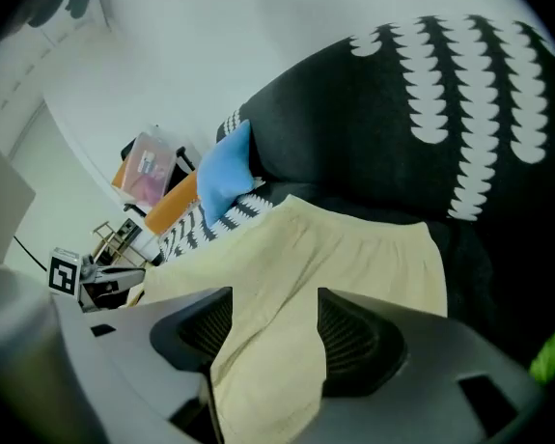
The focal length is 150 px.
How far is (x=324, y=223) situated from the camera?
238 mm

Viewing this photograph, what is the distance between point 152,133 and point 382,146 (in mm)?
1444

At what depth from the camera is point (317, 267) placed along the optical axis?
19.3 cm

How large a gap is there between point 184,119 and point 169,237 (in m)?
1.060

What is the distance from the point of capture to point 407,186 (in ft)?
0.589

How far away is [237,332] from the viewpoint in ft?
0.577

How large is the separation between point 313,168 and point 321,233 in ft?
0.549

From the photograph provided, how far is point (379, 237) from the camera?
18.0cm

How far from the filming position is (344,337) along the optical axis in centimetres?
7.3

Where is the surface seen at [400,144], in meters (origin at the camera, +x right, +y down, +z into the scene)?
(0.173, -0.107, 0.156)

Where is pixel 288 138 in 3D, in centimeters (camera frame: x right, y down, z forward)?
(2.7, -20.2, 32.3)

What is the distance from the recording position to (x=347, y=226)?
0.695 feet

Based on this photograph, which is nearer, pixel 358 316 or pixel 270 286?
pixel 358 316

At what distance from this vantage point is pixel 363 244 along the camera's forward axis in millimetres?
184

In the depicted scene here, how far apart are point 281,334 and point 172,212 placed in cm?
77.4

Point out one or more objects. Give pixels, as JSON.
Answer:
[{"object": "shorts", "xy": [282, 357]}]

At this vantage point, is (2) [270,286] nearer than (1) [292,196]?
Yes

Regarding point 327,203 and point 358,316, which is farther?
point 327,203
